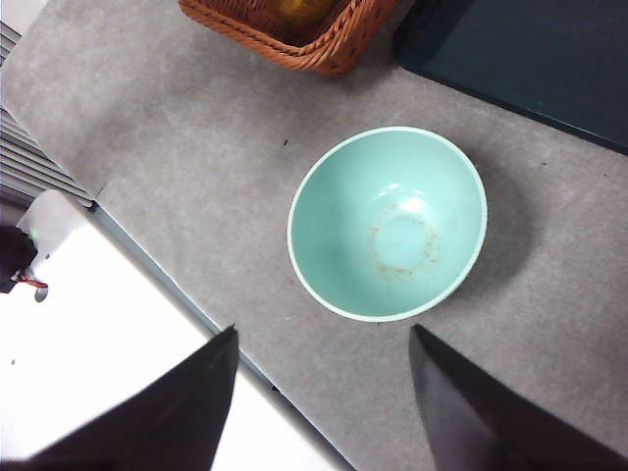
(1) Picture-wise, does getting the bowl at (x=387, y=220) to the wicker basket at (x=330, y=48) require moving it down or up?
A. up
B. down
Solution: A.
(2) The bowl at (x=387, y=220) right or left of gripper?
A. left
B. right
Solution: B.
